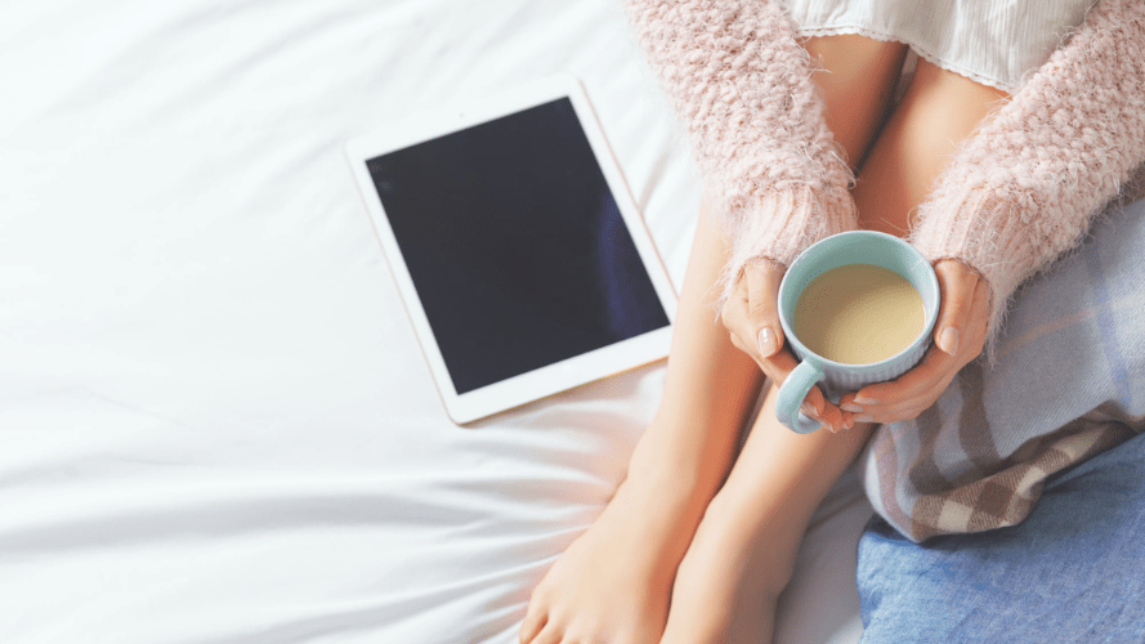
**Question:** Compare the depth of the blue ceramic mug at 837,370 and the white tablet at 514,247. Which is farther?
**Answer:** white tablet

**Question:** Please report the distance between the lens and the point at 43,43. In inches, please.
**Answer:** 38

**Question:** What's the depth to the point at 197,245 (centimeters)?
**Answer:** 89

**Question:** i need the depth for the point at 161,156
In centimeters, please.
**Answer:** 92

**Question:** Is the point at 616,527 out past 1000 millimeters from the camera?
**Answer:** no

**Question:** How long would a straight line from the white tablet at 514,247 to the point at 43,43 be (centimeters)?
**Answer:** 44

